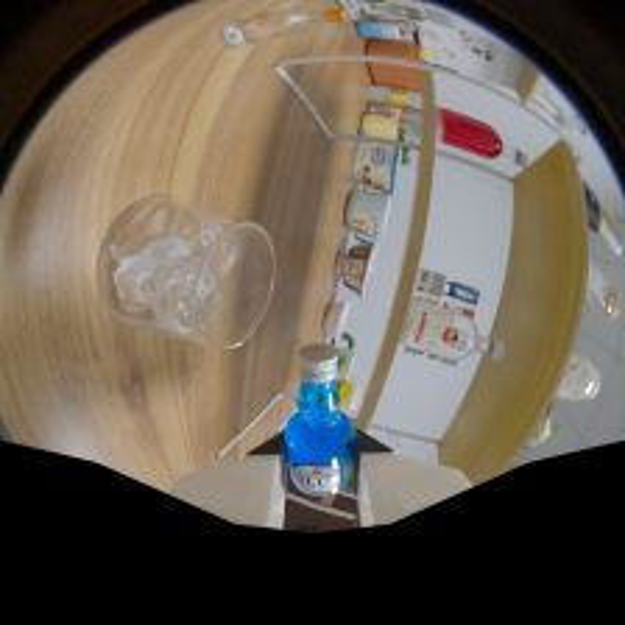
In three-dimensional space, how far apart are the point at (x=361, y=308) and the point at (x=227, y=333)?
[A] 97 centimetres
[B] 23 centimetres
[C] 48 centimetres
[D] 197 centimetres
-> [D]
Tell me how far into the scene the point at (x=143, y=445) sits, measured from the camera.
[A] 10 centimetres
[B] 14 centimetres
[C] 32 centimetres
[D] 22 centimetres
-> [B]
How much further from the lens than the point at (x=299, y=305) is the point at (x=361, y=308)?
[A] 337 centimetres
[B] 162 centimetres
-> [B]
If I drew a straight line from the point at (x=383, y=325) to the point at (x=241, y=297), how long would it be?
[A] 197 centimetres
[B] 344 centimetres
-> [A]
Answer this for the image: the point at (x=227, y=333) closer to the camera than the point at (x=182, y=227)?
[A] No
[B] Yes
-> [A]
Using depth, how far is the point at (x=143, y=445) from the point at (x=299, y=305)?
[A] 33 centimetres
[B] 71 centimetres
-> [A]
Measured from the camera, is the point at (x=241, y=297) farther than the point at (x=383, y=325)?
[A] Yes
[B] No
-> [B]
